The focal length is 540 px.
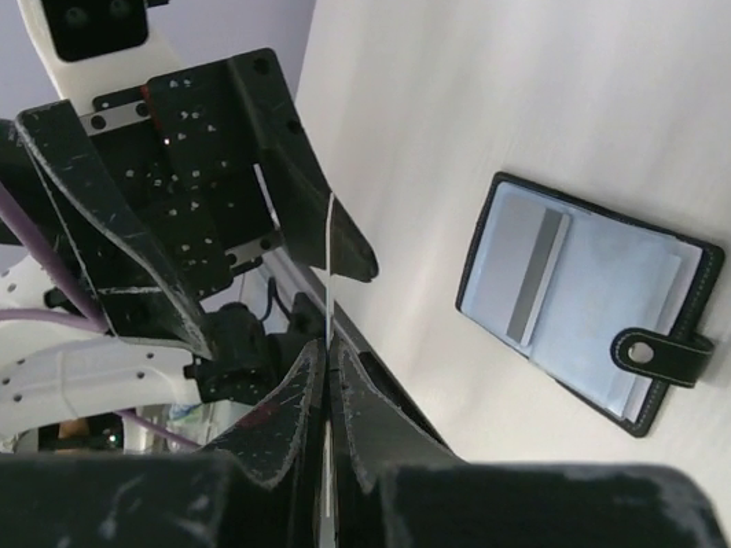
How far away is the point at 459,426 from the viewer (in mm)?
402

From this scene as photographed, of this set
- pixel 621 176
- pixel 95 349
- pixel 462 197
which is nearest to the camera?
pixel 621 176

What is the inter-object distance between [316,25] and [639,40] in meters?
0.447

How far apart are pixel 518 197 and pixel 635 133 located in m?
0.080

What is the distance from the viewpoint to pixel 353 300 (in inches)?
21.54

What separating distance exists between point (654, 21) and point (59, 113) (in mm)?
286

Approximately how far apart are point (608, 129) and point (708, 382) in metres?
0.142

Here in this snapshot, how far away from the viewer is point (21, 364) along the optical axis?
1.460ft

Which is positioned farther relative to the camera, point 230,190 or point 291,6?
point 291,6

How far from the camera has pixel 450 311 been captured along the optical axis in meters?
0.414

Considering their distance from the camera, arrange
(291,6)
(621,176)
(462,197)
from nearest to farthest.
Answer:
(621,176), (462,197), (291,6)

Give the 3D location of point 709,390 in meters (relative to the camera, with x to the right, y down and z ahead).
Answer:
(0.159, 0.054, 0.252)

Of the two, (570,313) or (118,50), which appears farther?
(570,313)

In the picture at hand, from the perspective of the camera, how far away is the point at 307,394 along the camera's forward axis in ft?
0.332

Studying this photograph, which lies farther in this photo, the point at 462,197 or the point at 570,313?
the point at 462,197

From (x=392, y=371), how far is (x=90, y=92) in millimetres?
337

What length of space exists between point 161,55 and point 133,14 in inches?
0.80

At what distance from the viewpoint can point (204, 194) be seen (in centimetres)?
25.0

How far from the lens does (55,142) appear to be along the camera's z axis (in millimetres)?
199

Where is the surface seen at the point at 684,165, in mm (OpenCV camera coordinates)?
(155, -53, 265)

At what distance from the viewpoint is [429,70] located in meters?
0.447

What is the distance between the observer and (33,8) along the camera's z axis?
0.208 metres

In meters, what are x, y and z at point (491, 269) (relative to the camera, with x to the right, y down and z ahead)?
(0.084, -0.003, 0.367)
